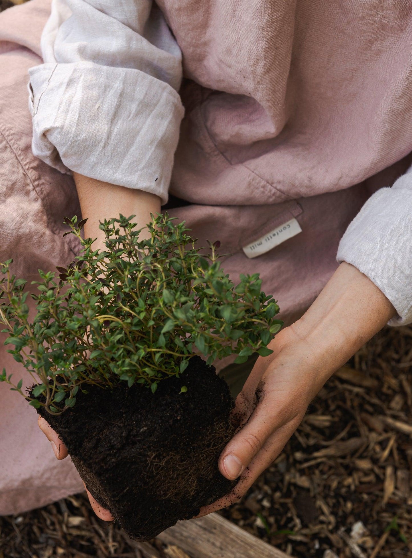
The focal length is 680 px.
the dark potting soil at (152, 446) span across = 13 centimetres
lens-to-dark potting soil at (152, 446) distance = 54 centimetres
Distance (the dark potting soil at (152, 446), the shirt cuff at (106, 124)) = 28 centimetres
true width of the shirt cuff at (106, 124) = 14 centimetres
